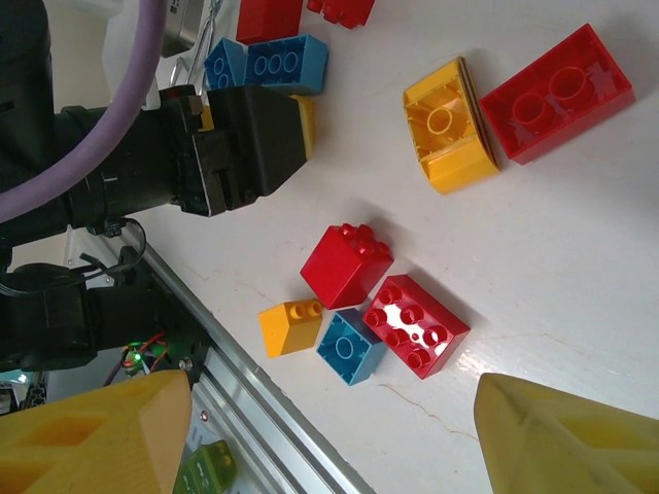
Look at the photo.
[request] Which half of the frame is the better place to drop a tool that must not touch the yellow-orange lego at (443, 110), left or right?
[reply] left
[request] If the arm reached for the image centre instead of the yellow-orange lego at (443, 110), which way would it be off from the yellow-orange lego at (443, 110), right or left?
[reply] left
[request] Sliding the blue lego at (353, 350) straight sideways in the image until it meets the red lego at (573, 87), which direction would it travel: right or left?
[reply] right
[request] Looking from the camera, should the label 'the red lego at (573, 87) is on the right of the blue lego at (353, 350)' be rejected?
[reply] no
